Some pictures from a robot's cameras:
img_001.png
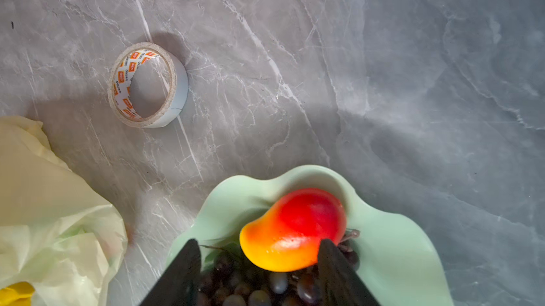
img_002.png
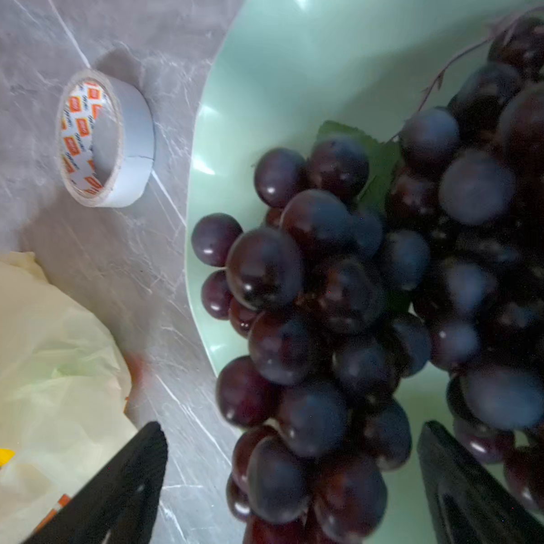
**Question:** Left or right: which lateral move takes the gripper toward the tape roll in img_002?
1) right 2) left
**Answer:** 2

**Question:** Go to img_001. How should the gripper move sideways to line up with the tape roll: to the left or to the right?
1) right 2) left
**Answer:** 2

